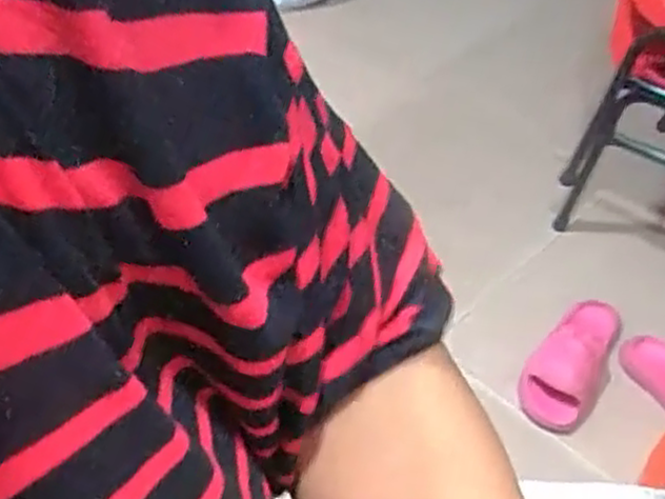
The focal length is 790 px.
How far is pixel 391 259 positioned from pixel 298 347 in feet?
0.21

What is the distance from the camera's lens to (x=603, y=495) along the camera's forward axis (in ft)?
1.76

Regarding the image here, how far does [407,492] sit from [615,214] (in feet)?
4.10

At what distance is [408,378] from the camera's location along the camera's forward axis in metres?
0.28

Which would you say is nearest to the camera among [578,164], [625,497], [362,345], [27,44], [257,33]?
[27,44]

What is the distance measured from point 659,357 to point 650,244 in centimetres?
25.2

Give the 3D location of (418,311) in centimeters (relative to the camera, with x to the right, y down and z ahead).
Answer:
(3.0, 2.2, 27.9)

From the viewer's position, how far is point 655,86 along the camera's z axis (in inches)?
44.58

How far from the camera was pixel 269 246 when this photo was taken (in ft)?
0.68

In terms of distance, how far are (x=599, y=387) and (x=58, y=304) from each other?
1.04m

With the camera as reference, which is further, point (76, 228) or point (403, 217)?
point (403, 217)

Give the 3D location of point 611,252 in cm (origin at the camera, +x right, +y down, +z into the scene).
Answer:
(47.5, 0.4, 133.7)

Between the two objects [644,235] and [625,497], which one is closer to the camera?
[625,497]

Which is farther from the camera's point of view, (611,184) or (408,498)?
(611,184)

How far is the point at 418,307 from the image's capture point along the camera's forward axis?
11.00 inches

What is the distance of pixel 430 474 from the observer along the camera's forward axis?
0.27 meters

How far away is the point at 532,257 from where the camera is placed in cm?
138.3

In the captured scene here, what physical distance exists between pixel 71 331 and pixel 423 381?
152mm

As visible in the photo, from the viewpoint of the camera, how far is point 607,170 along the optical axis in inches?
53.18

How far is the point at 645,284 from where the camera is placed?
1.31 metres

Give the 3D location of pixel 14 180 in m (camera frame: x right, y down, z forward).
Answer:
(-0.057, -0.012, 0.144)

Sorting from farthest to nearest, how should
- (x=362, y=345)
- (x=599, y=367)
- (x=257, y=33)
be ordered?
(x=599, y=367), (x=362, y=345), (x=257, y=33)

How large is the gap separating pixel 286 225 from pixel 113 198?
0.05 metres
